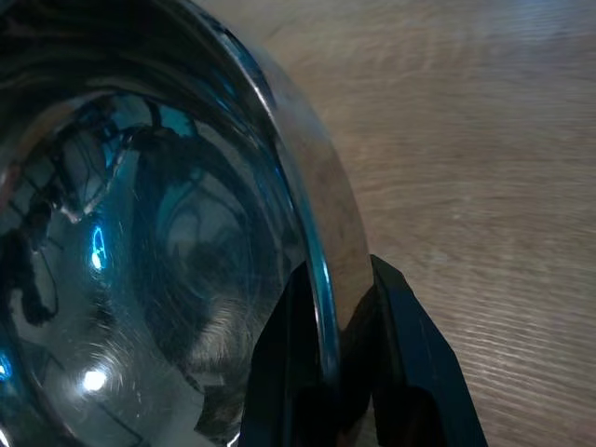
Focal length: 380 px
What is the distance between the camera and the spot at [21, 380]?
Maybe 15.1 centimeters.
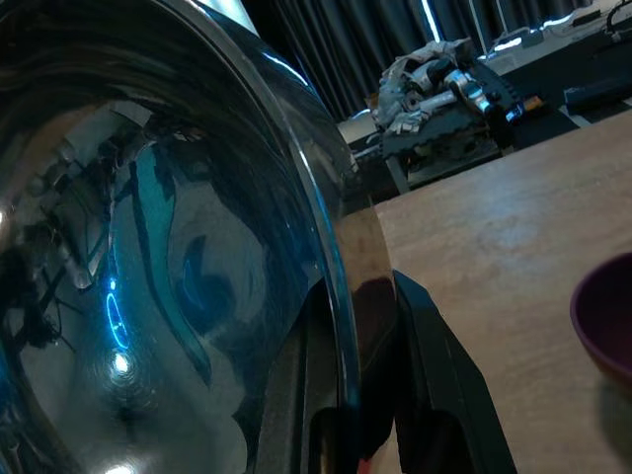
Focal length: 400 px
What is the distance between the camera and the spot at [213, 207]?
Maybe 12.8 centimeters.
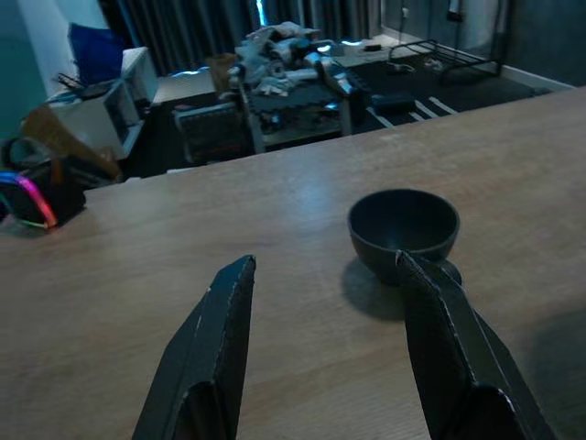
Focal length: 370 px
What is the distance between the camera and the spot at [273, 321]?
Maybe 33.2 centimeters.
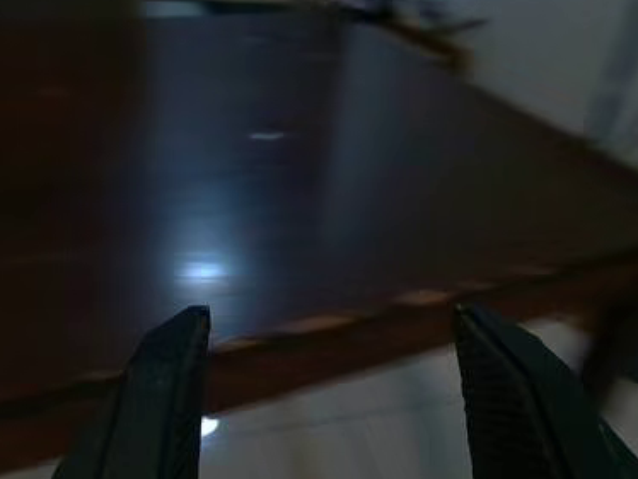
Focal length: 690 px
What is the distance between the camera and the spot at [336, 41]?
Maybe 96.9 centimeters.
